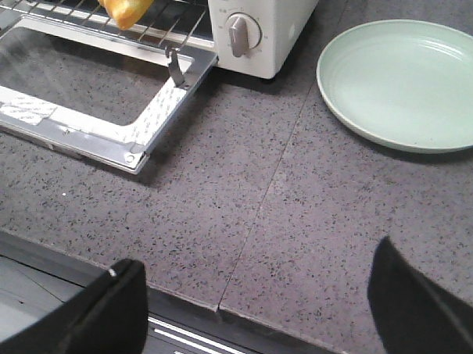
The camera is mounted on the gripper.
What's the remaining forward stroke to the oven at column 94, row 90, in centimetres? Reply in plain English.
The along-axis distance from the fingertips to the oven at column 94, row 90 works out to 34.9 cm.

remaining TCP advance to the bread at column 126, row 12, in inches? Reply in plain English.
Along where the gripper points, the separation between its tips and the bread at column 126, row 12 is 11.8 in.

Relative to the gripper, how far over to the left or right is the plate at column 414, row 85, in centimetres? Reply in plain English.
Relative to the jaws, the side-to-side position of the plate at column 414, row 85 is 17.4 cm to the right.

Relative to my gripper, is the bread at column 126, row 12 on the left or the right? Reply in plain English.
With respect to the fingers, the bread at column 126, row 12 is located on the left.

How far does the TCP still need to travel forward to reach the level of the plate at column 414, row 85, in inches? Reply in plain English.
For the fingertips to be even with the plate at column 414, row 85, the arm must advance 13.0 in.

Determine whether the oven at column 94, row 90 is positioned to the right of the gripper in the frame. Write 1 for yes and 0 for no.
0

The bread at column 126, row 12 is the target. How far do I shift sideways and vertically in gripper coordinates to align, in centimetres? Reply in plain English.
The sideways and vertical offset from the gripper's axis to the bread at column 126, row 12 is 12.0 cm to the left and 8.9 cm up.

